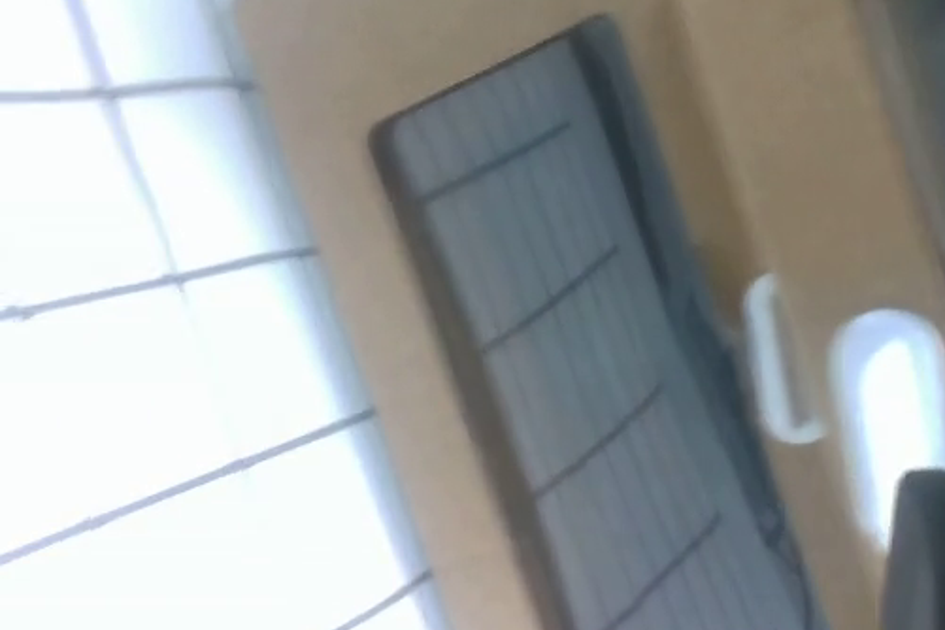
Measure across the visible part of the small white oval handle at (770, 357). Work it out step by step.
Physical size ≈ 3.7 cm
Endpoints: (748, 290), (799, 444)
Size in the image = √((799 - 748)² + (444 - 290)²) = 162 px
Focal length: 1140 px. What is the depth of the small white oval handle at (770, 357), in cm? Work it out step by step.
Depth = focal length × physical size / size in the image = 1140 × 3.7 / 162 = 26.0 cm
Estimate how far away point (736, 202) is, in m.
0.26
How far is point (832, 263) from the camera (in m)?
0.25
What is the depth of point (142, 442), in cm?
26.7
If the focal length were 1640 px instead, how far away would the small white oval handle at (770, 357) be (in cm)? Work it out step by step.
Depth = focal length × physical size / size in the image = 1640 × 3.7 / 162 = 37.5 cm
